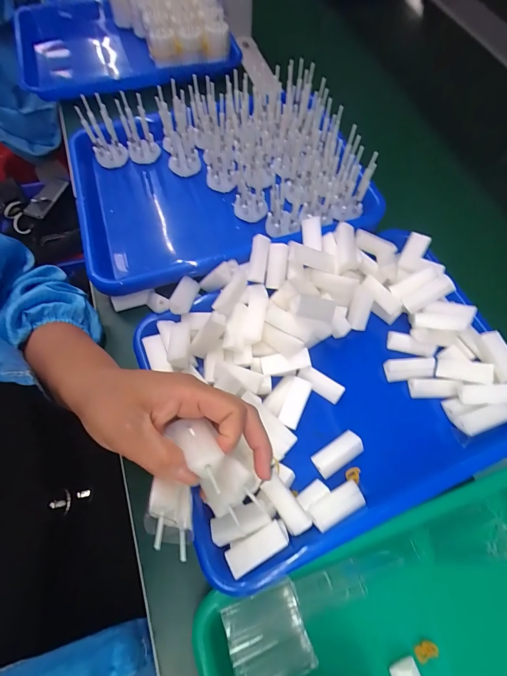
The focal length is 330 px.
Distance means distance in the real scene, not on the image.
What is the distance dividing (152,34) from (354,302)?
0.479m

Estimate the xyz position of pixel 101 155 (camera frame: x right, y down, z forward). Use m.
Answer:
(-0.190, -0.228, 0.414)

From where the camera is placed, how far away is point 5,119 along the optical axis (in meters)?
0.851

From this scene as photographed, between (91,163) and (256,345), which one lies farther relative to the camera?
(91,163)

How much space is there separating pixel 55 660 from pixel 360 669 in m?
0.214

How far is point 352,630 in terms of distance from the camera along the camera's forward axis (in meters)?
0.258

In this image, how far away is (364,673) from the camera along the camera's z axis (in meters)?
0.248

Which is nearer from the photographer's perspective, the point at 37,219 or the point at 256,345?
the point at 256,345

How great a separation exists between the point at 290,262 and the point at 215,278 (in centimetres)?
7.7

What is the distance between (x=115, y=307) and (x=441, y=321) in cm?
33.7

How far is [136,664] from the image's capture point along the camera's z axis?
9.04 inches

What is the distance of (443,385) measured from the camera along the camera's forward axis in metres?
0.321

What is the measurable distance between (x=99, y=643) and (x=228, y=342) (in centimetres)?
22.8

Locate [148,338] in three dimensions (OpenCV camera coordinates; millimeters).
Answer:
(-101, 1, 318)

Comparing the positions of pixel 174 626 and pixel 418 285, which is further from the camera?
pixel 418 285

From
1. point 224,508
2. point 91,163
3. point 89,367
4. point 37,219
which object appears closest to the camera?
point 224,508

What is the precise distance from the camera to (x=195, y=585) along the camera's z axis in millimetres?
287

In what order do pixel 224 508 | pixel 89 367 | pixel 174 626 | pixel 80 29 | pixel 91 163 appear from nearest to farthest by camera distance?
pixel 224 508 → pixel 89 367 → pixel 174 626 → pixel 91 163 → pixel 80 29

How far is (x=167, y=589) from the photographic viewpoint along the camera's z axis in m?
0.278

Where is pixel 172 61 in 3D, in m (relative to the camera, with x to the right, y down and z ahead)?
(-0.116, -0.398, 0.477)

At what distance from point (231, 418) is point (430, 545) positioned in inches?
8.40

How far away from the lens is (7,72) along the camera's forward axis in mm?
748

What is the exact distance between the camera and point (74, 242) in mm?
791
